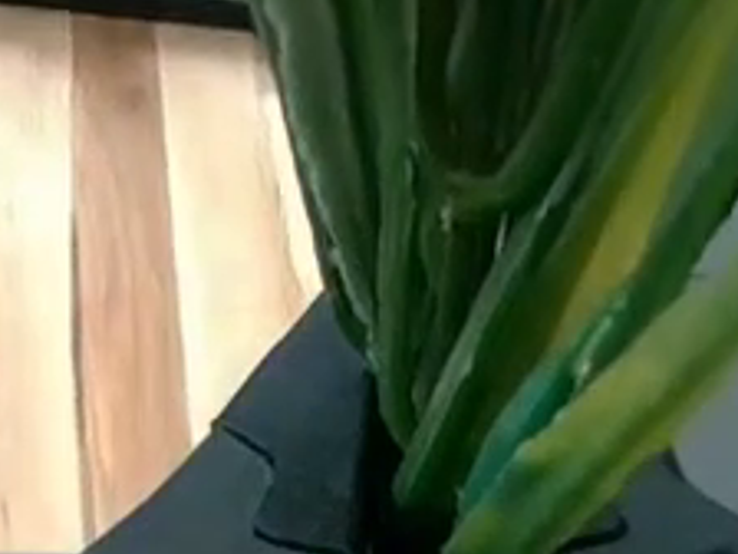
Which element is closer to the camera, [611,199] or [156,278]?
[611,199]

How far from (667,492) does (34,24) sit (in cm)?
50.4

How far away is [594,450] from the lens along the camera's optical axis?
0.242 ft

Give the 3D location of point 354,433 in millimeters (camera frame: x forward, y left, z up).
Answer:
(75, 1, -11)

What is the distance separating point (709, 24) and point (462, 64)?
17 mm

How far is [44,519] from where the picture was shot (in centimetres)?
35.9

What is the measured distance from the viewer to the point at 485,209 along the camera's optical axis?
79 mm

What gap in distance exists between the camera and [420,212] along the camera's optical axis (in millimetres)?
80

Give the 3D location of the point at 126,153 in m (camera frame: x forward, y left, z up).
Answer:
(0.478, 0.111, 0.056)

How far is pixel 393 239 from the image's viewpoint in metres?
0.08

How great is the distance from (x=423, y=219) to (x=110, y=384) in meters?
0.34

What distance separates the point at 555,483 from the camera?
2.71 inches

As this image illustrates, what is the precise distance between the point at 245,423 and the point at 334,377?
11 mm

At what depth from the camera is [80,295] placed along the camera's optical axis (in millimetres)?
421

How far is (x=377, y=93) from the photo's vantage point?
7.8cm

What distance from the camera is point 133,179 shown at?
46.8 centimetres

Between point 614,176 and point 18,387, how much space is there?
34.6cm

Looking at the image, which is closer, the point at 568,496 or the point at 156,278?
the point at 568,496

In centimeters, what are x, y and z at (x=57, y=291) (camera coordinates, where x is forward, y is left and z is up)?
(41.8, 12.4, -0.6)

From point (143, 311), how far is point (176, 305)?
1.4 cm
